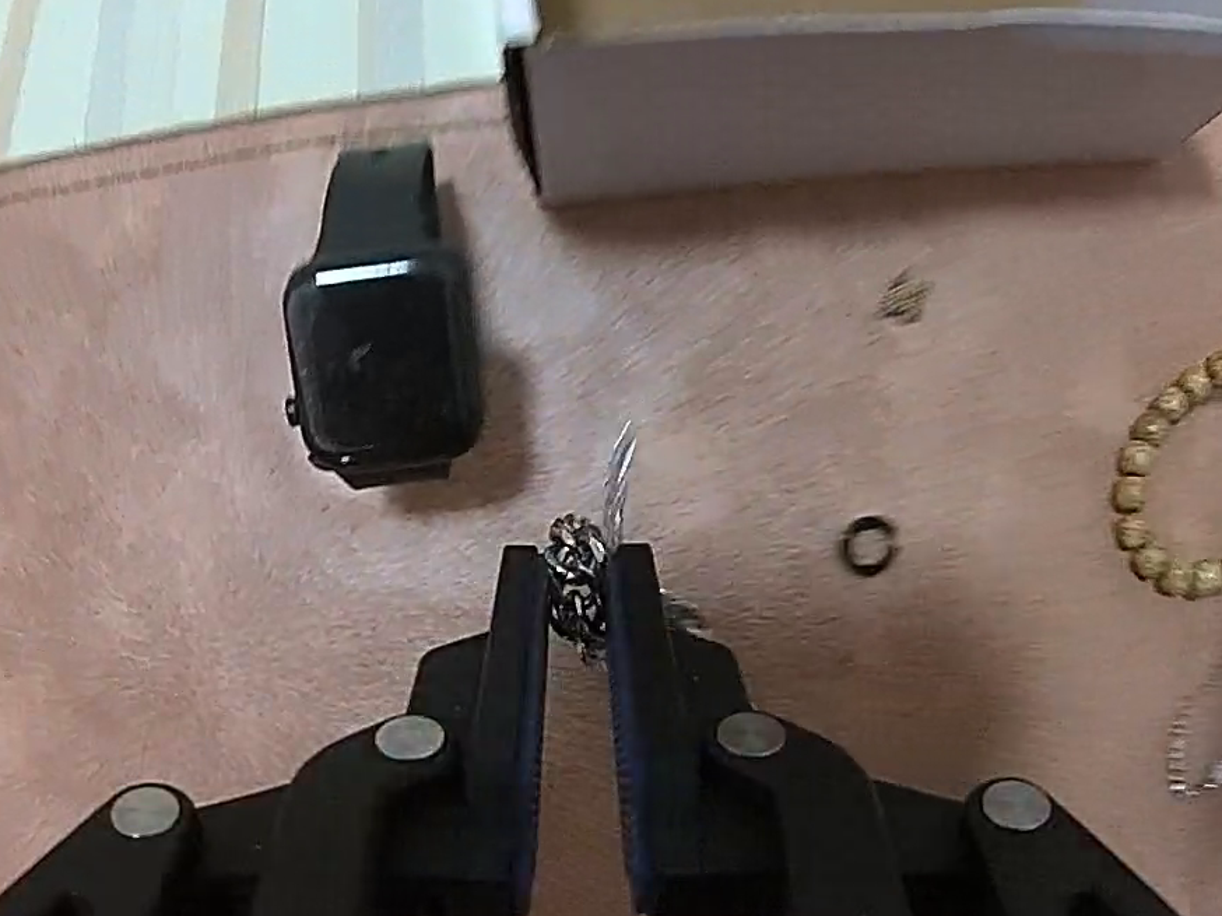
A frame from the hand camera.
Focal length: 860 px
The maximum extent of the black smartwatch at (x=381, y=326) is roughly 6.9 cm.
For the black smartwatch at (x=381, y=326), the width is 3.5 cm.
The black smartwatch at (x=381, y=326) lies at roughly 15.6 cm from the camera.
